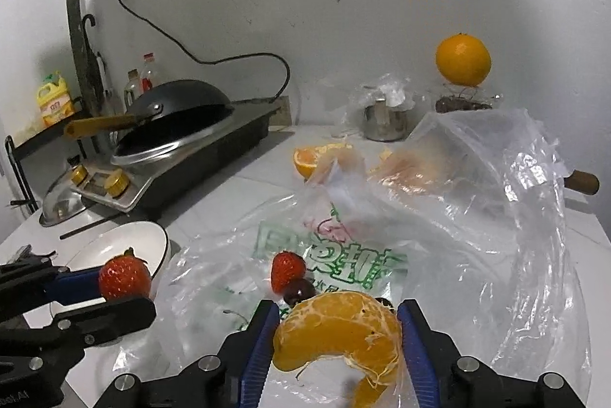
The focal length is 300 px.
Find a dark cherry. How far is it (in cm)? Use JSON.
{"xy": [299, 290], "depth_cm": 25.0}
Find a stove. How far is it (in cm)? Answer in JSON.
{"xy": [151, 180], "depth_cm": 34.7}
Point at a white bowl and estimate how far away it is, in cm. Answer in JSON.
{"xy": [148, 239], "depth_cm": 33.4}
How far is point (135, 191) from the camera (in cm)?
33.6
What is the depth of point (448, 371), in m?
0.074
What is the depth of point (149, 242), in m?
0.333
